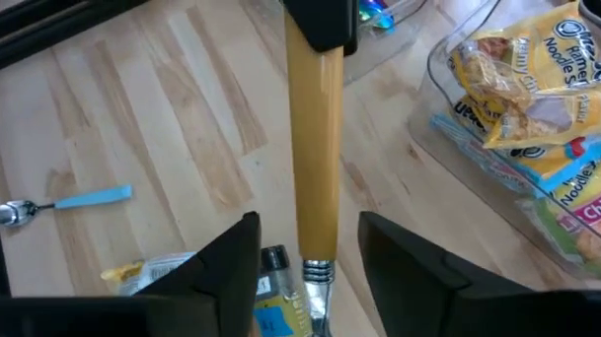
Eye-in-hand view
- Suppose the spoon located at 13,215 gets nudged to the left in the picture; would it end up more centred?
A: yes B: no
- B
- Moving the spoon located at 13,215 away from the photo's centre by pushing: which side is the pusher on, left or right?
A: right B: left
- A
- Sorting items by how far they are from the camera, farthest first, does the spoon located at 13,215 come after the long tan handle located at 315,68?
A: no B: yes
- A
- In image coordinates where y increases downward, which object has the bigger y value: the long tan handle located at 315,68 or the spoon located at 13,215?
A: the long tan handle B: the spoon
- B
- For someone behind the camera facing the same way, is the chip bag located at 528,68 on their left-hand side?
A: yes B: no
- B
